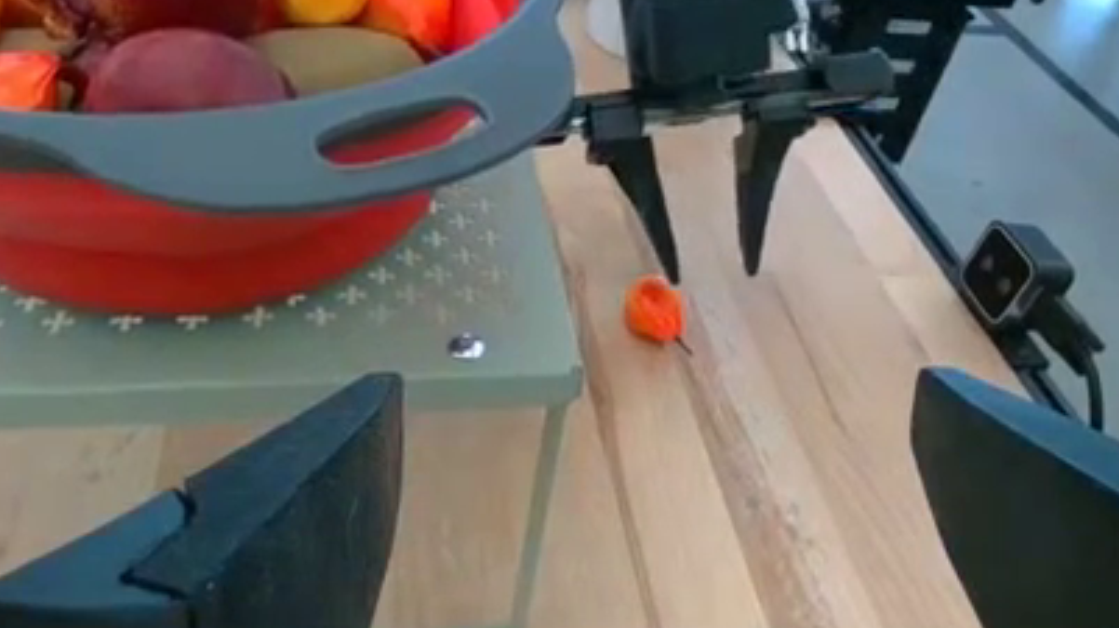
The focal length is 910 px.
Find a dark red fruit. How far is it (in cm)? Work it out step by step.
Position in the image: (177, 68)
Edge pixels: (89, 72), (267, 66)
Size in the image = √((267 - 89)² + (72 - 66)²) = 178 px
Real size ≈ 3.6 cm
Distance = focal length · real size / size in the image = 910 · 3.6 / 178 = 18.4 cm
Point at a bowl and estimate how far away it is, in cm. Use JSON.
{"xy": [238, 168], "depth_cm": 14.9}
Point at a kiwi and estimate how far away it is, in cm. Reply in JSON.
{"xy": [336, 57], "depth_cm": 24.1}
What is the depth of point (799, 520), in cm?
39.0
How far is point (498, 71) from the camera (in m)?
0.186
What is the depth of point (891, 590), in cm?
37.0
